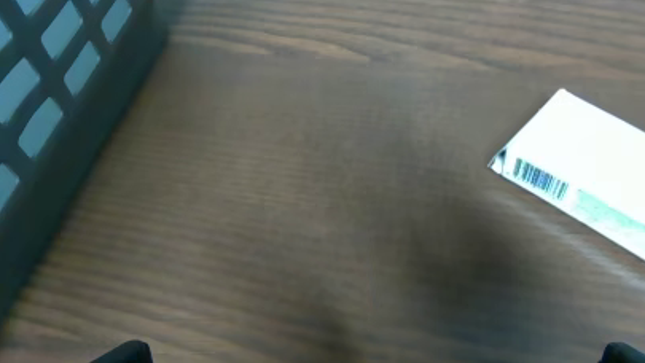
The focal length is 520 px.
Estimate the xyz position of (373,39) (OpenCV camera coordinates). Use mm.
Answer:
(31, -85, 307)

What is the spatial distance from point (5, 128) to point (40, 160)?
25 mm

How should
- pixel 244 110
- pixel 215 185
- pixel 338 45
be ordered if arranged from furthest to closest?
1. pixel 338 45
2. pixel 244 110
3. pixel 215 185

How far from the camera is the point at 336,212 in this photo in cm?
24.5

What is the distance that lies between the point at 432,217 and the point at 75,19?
18.0 cm

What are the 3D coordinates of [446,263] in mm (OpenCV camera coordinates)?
(55, 36, 224)

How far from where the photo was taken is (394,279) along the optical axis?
0.223m

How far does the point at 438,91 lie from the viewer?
27.9cm

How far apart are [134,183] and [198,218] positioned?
42mm

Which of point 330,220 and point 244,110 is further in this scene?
point 244,110

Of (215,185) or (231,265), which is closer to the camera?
(231,265)

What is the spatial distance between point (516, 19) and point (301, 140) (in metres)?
0.152

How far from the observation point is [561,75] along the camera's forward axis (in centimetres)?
27.6

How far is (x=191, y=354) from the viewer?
216mm

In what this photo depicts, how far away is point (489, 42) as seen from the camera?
29.6 cm

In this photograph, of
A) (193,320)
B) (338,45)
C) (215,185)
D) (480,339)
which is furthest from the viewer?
(338,45)

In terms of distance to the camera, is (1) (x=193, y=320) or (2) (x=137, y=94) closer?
(1) (x=193, y=320)

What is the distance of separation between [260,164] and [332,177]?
1.48 inches

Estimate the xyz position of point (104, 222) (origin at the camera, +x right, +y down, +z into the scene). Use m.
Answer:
(-0.104, 0.020, 0.257)

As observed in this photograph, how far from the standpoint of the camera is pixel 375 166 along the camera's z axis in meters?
0.257

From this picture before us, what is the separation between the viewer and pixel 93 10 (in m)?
0.244

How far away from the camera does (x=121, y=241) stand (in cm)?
25.0
